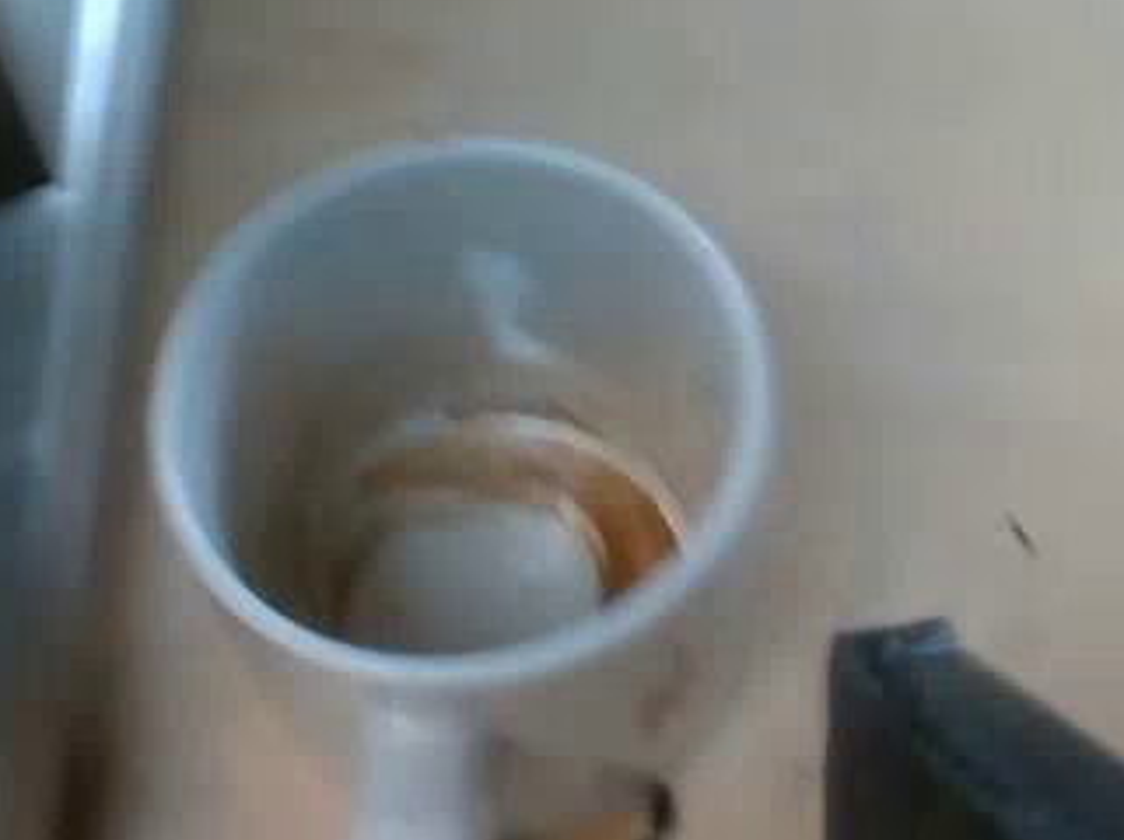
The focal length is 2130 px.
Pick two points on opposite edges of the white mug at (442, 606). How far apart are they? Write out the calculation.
Physical size: about 7.0 cm
Endpoints: (257, 668), (762, 500)
Apparent size = sqrt((762 - 257)^2 + (668 - 500)^2) = 532 px
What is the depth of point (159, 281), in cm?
40.9
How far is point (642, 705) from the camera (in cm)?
30.0
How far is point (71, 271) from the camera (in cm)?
35.5
